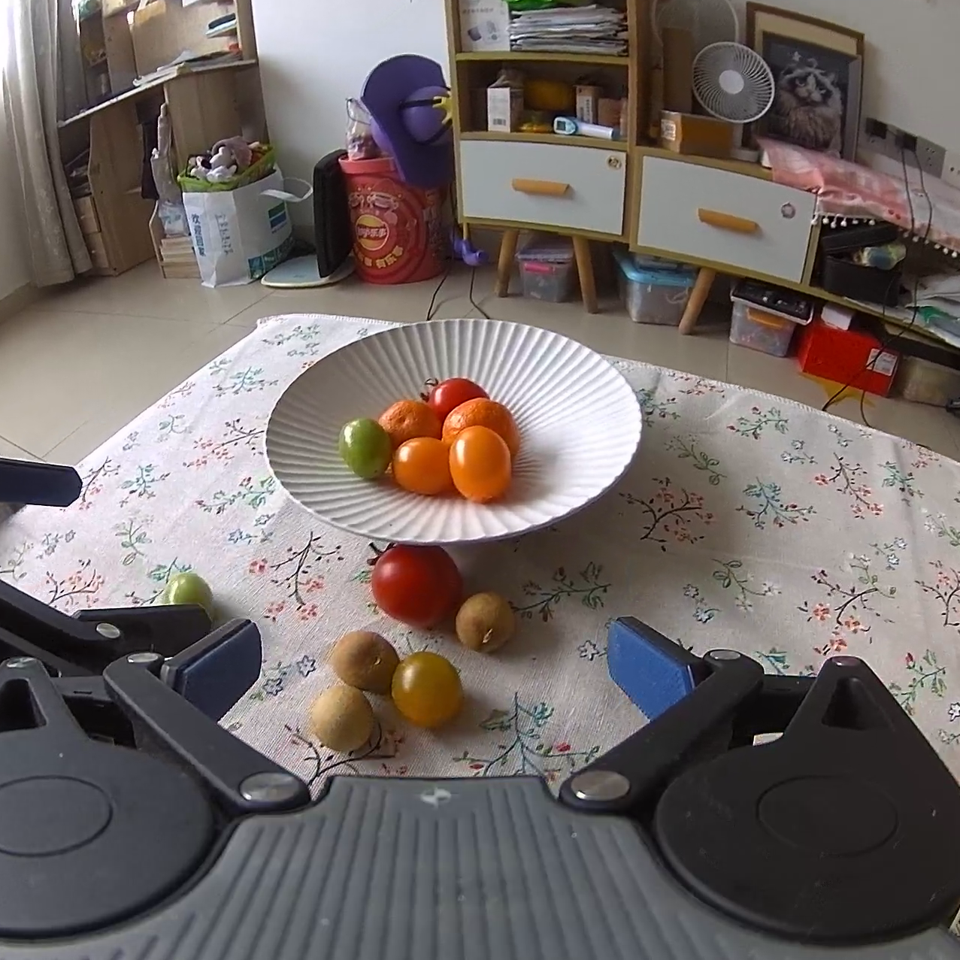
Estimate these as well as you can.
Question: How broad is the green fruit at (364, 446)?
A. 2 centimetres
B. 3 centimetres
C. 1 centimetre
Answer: B. 3 centimetres

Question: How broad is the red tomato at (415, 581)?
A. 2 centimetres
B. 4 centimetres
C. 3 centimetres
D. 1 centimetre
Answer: B. 4 centimetres

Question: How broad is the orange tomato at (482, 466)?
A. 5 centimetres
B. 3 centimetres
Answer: B. 3 centimetres

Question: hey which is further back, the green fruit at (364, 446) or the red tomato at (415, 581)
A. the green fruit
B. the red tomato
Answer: A. the green fruit

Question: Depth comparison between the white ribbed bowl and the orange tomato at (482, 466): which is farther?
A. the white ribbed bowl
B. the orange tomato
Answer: A. the white ribbed bowl

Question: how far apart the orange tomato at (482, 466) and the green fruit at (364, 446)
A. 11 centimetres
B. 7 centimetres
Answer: B. 7 centimetres

